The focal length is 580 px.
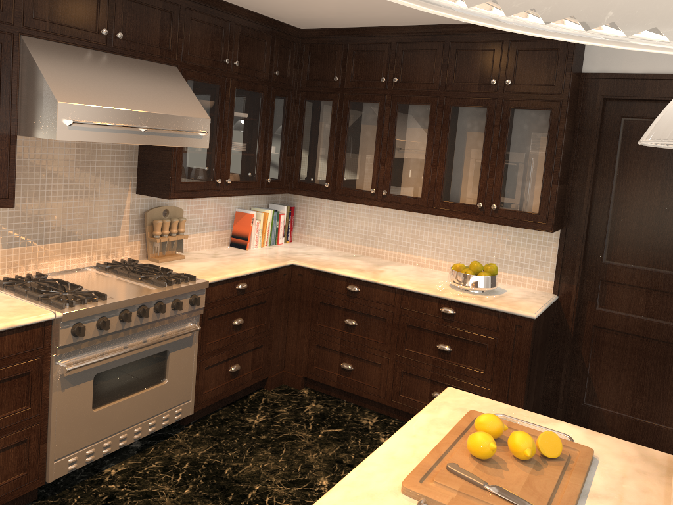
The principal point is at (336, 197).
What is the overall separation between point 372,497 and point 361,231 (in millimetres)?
3135

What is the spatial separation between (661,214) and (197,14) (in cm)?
307

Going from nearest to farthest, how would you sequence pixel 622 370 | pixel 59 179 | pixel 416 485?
pixel 416 485 → pixel 59 179 → pixel 622 370

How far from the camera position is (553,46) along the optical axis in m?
3.45

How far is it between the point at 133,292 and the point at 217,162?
113cm

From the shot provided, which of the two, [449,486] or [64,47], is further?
[64,47]

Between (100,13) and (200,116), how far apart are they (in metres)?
0.71

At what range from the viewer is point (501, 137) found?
143 inches

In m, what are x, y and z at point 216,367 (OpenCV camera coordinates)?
(-0.74, 1.05, 3.60)

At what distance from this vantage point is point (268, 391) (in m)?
4.05

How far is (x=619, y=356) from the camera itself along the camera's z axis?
369 centimetres

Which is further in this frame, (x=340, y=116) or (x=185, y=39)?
(x=340, y=116)

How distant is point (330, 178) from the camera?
14.1 feet

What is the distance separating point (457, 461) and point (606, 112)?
279 centimetres

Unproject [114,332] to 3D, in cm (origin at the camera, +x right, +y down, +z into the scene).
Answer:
(-109, 66, 284)

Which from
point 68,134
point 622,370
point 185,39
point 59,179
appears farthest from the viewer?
point 622,370

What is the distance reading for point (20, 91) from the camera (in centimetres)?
265

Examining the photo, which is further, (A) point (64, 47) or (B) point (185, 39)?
(B) point (185, 39)

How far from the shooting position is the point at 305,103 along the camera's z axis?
14.4 ft

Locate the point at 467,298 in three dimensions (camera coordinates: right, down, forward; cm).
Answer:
(79, 60, 347)

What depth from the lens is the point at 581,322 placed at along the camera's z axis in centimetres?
378

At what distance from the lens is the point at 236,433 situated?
345cm

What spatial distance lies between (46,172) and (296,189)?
6.03 ft
